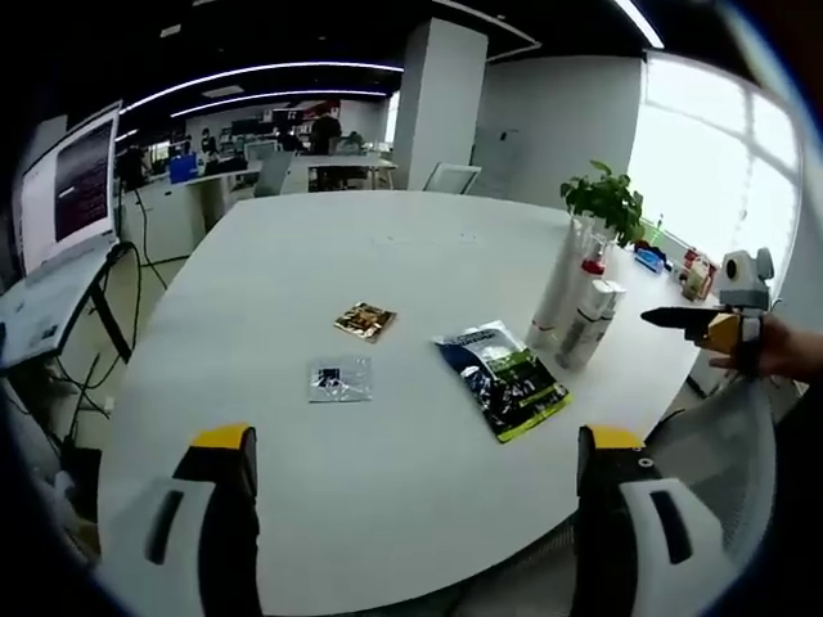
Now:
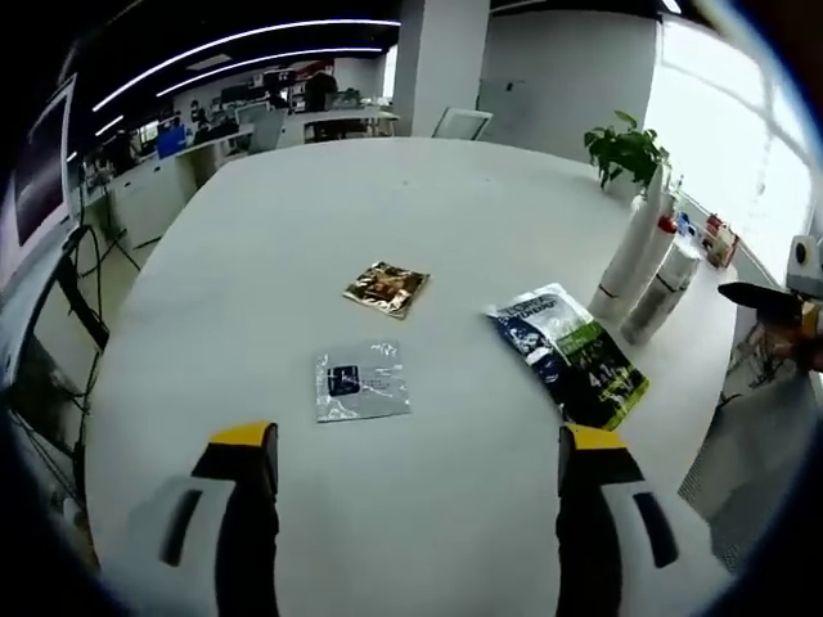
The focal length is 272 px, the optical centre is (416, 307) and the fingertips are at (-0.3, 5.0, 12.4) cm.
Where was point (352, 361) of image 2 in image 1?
[336, 367]
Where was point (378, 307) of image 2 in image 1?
[357, 334]
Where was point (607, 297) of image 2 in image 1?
[540, 330]
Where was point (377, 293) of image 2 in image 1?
[357, 324]
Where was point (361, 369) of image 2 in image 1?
[342, 371]
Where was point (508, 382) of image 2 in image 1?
[446, 393]
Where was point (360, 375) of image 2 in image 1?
[341, 376]
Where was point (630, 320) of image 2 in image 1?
[561, 348]
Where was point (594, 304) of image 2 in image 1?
[530, 335]
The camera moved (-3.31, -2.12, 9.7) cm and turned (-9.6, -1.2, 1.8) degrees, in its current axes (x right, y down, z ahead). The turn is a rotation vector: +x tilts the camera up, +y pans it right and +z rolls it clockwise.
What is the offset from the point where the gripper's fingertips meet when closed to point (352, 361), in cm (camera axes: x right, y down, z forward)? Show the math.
In image 1: (336, 367)
Lens distortion: small
With the camera's turn undone = (336, 367) rotated by (9.6, 1.2, -1.8) degrees = (345, 323)
Disparity in y = 323 − 361 = -38 px
Pixels from centre = 323 − 307 = 16 px
Depth = (focal length × move down − pixels from centre × move ahead) ÷ disparity = (272 × (-2.12) − 16 × 9.7) ÷ (-38) = (-576.64 − 155.2) ÷ (-38) = -731.84 ÷ (-38) = 19.3 cm
Right of the camera ≈ -4.7 cm
Down from the camera ≈ 3.9 cm
Offset = (right, down, depth) − fingertips = (-4.7, 3.9, 19.3) − (-0.3, 5.0, 12.4) = (-4.4, -1.1, 6.9) cm
Would the fingertips close on that exact spot? no
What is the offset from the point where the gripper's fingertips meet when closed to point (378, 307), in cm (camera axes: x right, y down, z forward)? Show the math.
In image 1: (357, 334)
Lens distortion: small
With the camera's turn undone = (357, 334) rotated by (9.6, 1.2, -1.8) degrees = (363, 290)
Disparity in y = 290 − 307 = -17 px
Pixels from centre = 290 − 307 = -17 px
Depth = (focal length × move down − pixels from centre × move ahead) ÷ disparity = (272 × (-2.12) − (-17) × 9.7) ÷ (-17) = (-576.64 − (-164.9)) ÷ (-17) = -411.74 ÷ (-17) = 24.2 cm
Right of the camera = (x − centre x) × depth ÷ focal length = (378 − 416) × 24.2 ÷ 272 = -3.4 cm
Down from the camera = (y − centre y) × depth ÷ focal length = (307 − 307) × 24.2 ÷ 272 = 0.0 cm
Offset = (right, down, depth) − fingertips = (-3.4, 0.0, 24.2) − (-0.3, 5.0, 12.4) = (-3.1, -5.0, 11.8) cm
Would the fingertips close on that exact spot? no
